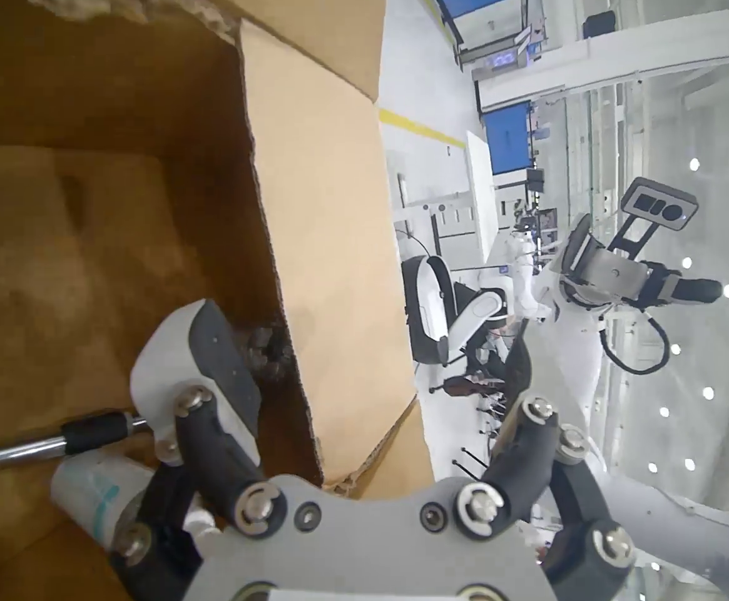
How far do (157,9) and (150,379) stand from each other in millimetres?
117

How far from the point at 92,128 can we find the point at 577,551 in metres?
0.27

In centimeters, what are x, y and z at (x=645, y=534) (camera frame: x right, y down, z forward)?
(42.3, 35.4, 38.7)

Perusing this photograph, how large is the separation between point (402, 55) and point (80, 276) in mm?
3184

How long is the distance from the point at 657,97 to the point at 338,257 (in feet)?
29.08

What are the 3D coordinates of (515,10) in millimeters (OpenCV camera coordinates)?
(2080, -4055, 3856)

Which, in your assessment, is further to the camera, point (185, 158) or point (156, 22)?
point (185, 158)

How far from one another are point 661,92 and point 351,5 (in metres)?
8.84

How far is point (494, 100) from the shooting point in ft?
19.76

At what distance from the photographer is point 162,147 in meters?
0.21

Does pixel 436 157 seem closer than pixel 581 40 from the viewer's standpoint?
Yes

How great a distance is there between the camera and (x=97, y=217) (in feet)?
0.63

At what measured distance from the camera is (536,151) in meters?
6.52

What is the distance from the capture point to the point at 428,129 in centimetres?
309.4

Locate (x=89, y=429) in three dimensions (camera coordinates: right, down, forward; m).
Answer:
(-0.164, 0.077, 0.171)

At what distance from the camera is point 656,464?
522.6 cm

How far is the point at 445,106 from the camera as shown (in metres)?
3.85

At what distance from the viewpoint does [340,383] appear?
0.17 meters

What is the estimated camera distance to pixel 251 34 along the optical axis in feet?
0.38

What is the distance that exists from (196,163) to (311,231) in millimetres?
171

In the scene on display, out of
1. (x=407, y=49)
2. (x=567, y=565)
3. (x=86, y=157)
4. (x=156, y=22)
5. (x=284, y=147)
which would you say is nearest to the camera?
(x=567, y=565)

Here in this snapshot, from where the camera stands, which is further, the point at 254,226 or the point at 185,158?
the point at 254,226

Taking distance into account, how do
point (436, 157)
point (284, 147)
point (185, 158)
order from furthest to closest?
point (436, 157) > point (185, 158) > point (284, 147)
